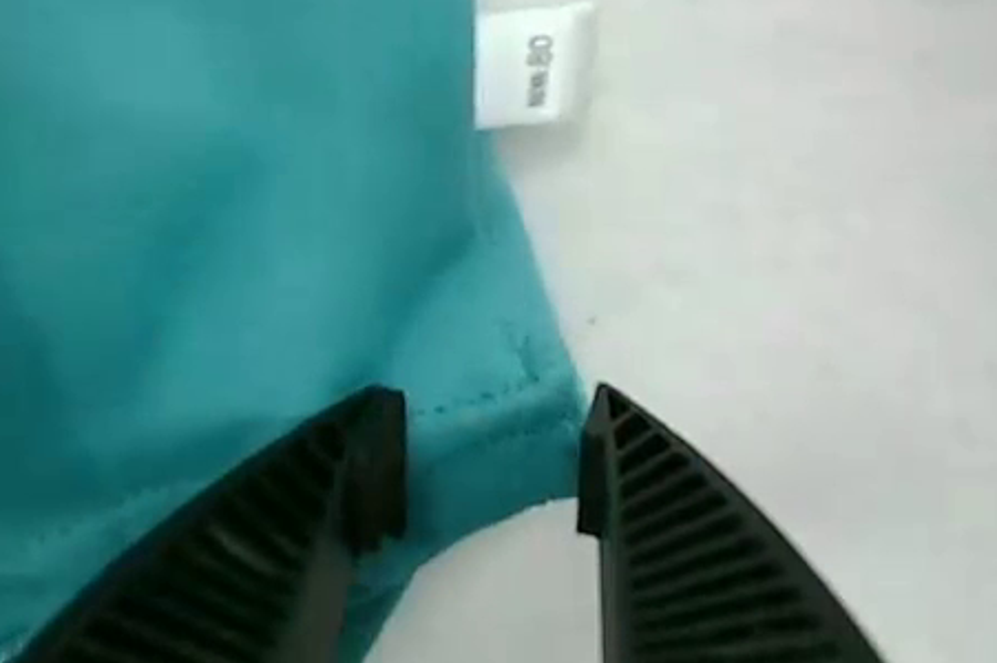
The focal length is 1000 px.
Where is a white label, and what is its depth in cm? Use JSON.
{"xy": [531, 71], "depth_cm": 12.5}
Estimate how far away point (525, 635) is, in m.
0.157
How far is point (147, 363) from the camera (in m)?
0.132
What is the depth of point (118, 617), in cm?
9.0
